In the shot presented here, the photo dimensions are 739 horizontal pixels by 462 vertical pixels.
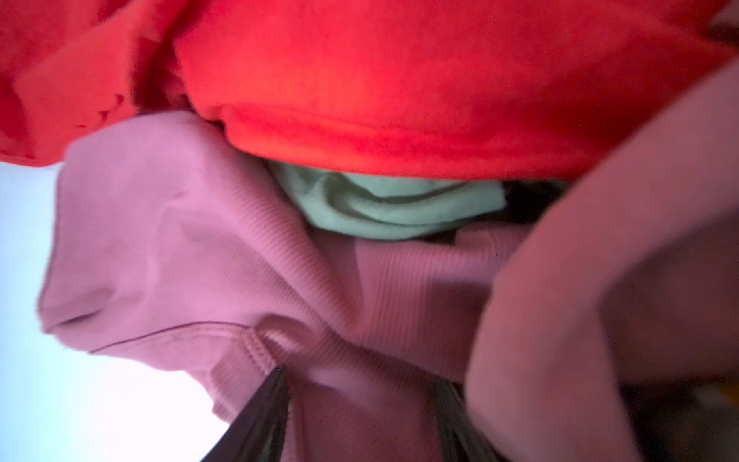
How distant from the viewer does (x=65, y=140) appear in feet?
0.445

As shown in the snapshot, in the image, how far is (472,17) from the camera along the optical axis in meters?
0.055

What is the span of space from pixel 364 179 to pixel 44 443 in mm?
224

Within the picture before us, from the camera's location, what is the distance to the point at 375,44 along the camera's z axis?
0.061 metres

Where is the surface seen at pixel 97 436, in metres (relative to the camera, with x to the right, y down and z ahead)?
(-0.145, 0.102, 0.136)

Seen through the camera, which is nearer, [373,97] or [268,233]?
[373,97]

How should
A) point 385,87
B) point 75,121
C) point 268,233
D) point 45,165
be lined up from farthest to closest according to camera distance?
point 45,165, point 75,121, point 268,233, point 385,87

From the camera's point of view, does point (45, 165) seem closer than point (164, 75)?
No

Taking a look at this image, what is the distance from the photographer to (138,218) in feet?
0.363

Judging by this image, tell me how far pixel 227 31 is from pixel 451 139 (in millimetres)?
69

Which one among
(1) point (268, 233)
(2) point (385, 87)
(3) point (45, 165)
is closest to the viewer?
(2) point (385, 87)

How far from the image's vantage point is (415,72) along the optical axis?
6.1 cm

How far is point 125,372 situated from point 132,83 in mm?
136

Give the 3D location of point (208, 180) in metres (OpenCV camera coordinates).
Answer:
(-0.056, -0.017, 0.091)

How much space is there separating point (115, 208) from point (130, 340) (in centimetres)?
5.4

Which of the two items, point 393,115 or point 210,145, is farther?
point 210,145

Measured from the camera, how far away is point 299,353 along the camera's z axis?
92 millimetres

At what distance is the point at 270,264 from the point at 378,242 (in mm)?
40

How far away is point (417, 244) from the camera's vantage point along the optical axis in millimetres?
86

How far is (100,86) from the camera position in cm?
10.8

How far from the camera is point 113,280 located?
11.8cm

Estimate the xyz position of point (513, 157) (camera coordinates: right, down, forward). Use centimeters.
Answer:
(3.6, -1.7, 6.8)

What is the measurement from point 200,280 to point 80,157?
74 mm
